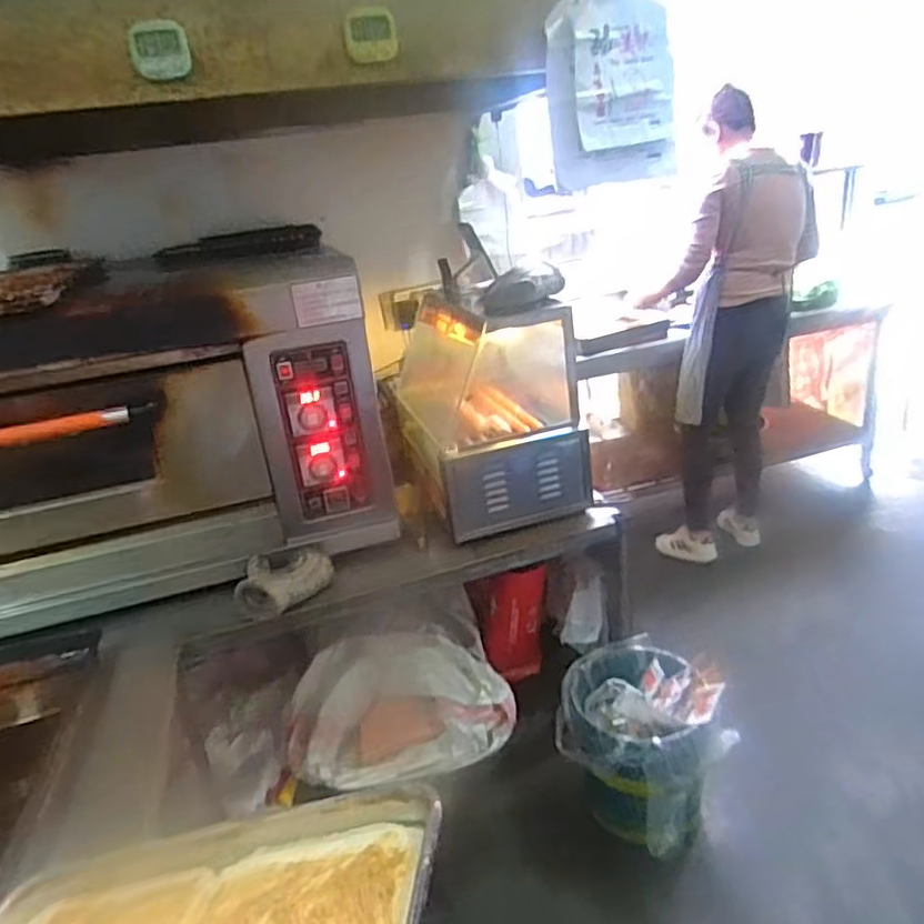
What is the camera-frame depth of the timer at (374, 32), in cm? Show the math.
Edges: (372, 6), (372, 64)
Real span across the view ≈ 9.2 cm
Span in pixels = 64 - 6 = 58 px
Focal length ≈ 690 px
Depth = focal length * real span / span in pixels = 690 * 9.2 / 58 = 109.4 cm
